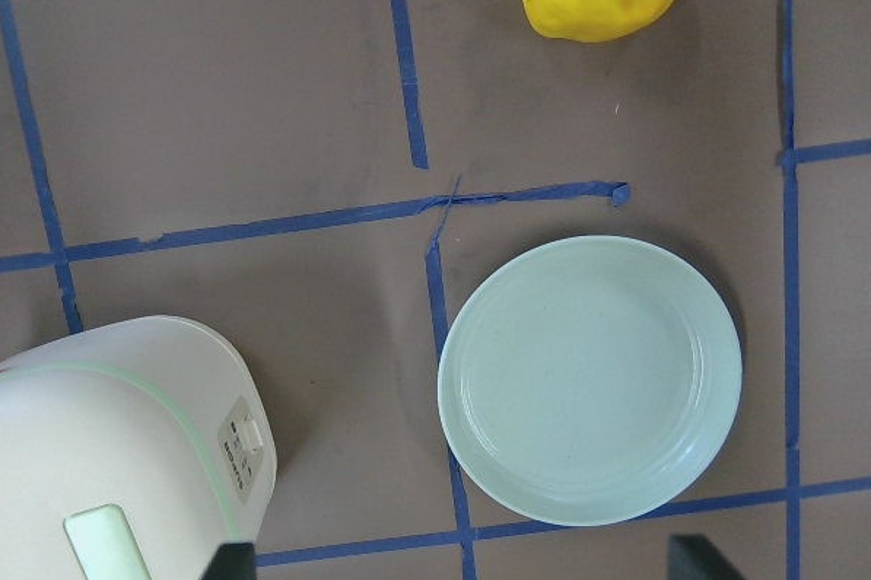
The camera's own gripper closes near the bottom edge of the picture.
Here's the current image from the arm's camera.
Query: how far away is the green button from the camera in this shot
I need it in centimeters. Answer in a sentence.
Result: I'd estimate 28.5 centimeters.
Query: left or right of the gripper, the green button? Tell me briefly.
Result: Looks like left.
